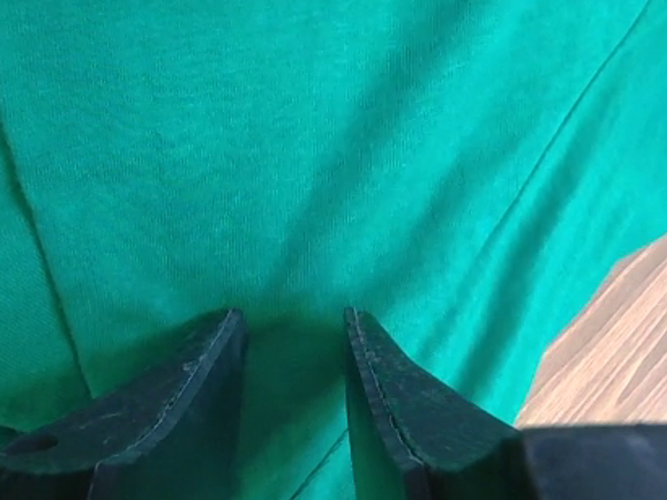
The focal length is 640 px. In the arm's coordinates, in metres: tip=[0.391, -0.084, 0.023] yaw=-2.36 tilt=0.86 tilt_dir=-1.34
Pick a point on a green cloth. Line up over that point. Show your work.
Green cloth: at (119, 94)
Spot straight below the gripper: (291, 320)
Error right in the image ≈ -0.037 m
Error up in the image ≈ 0.051 m
Image right, in the arm's axes = (cos(yaw), sin(yaw)) = (cos(-2.36), sin(-2.36)) = (-0.710, -0.704)
Image up, in the arm's axes = (-sin(yaw), cos(yaw)) = (0.704, -0.710)
Move = error right × image right + error up × image up = -0.037 × (-0.710, -0.704) + 0.051 × (0.704, -0.710) = (0.062, -0.010) m
Goal = tip + move = (0.391, -0.084) + (0.062, -0.010) = (0.453, -0.094) m
Distance to move = √(0.062² + (-0.010)²) = 0.063 m
Lined up before moving (within 0.02 m)? 0.063 ≥ 0.02, so no
